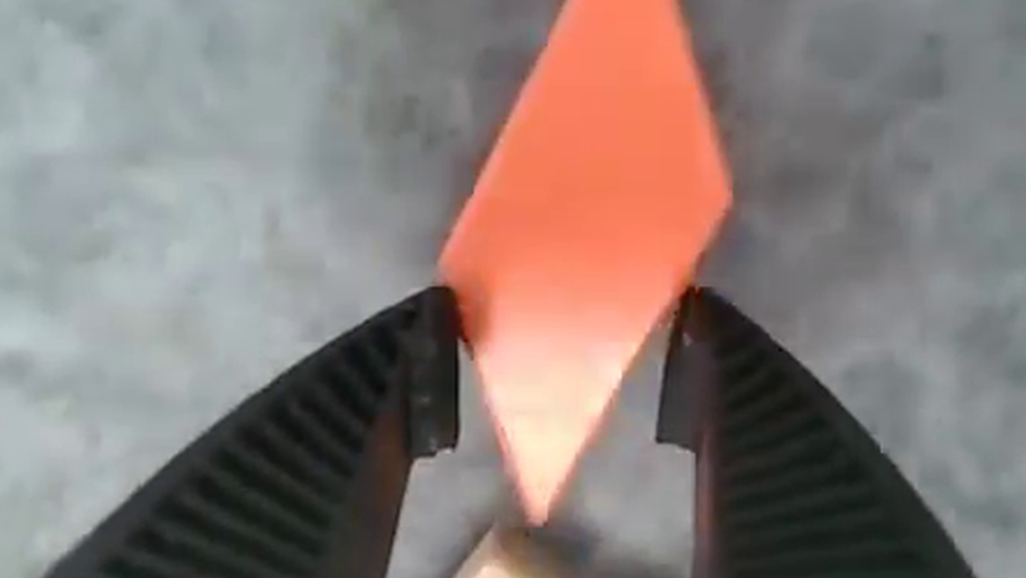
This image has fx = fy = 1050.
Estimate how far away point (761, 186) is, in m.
0.120
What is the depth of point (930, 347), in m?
0.123
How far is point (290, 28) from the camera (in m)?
0.123
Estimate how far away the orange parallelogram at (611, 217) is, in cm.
11.4
